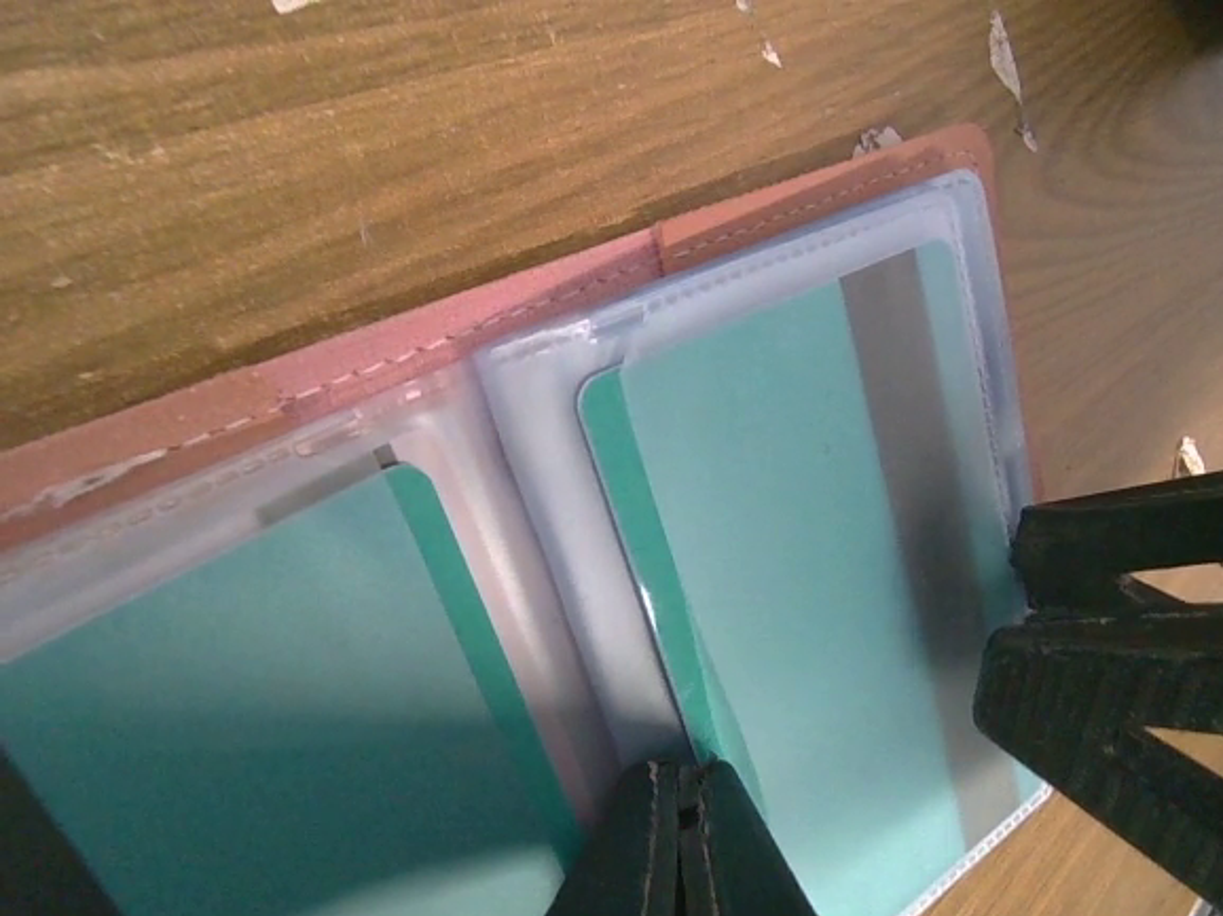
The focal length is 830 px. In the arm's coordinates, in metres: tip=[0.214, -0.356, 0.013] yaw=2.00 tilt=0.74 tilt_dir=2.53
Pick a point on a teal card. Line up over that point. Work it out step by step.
Teal card: at (284, 752)
Where the gripper would land: (649, 797)
Gap right in the image: about -0.041 m
Gap up in the image: about 0.018 m
Image right, in the arm's axes = (cos(yaw), sin(yaw)) = (cos(2.00), sin(2.00)) = (-0.416, 0.909)
Image up, in the arm's axes = (-sin(yaw), cos(yaw)) = (-0.909, -0.416)
Move = gap right * image right + gap up * image up = -0.041 * (-0.416, 0.909) + 0.018 * (-0.909, -0.416) = (0.001, -0.045) m
New position = tip + move = (0.214, -0.356) + (0.001, -0.045) = (0.215, -0.401) m
Length of the move = sqrt(0.001^2 + (-0.045)^2) = 0.045 m
Already lined up (within 0.02 m)? 0.045 >= 0.02, so no
